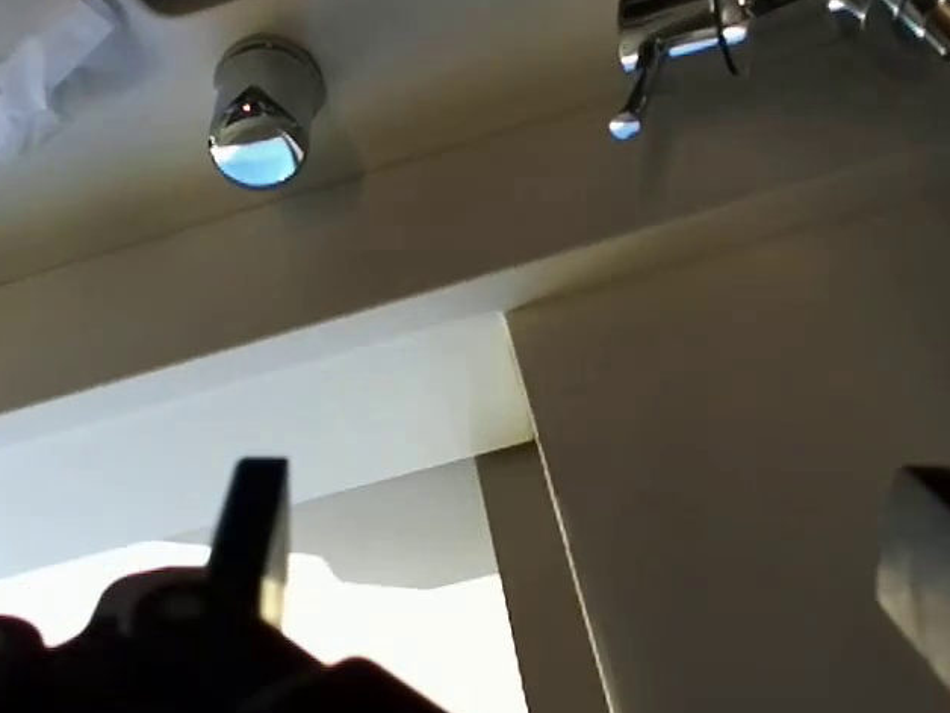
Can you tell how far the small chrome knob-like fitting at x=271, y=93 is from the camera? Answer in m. 0.445m
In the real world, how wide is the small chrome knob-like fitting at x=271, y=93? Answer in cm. 4.0cm
